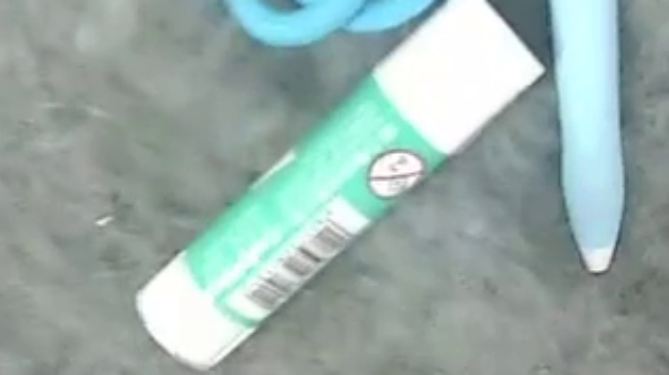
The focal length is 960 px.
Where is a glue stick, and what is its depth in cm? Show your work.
Location: (461, 67)
Edges: (163, 344), (507, 26)
Size in pixels = √((507 - 163)² + (344 - 26)²) = 468 px
Actual size ≈ 8.0 cm
Distance from the camera = focal length · actual size / size in pixels = 960 · 8.0 / 468 = 16.4 cm
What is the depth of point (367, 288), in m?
0.19
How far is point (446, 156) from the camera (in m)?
0.16
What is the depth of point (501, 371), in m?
0.19
